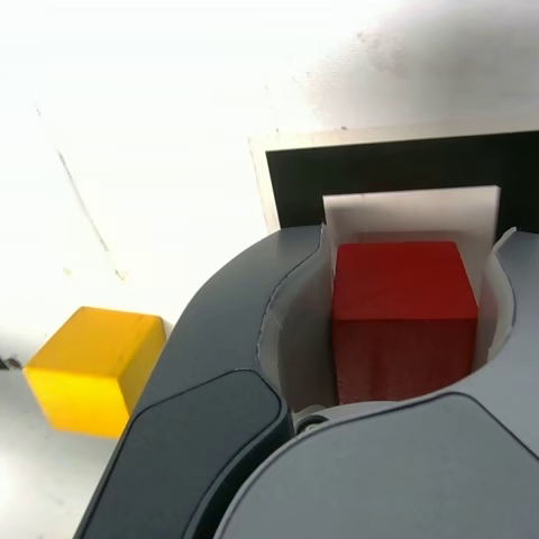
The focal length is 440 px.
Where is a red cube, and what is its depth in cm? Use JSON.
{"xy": [423, 347], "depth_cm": 12.0}
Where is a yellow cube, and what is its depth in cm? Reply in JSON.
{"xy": [89, 375], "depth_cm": 17.2}
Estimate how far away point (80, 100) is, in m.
0.151
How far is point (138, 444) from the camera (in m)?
0.066
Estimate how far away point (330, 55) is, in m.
0.134
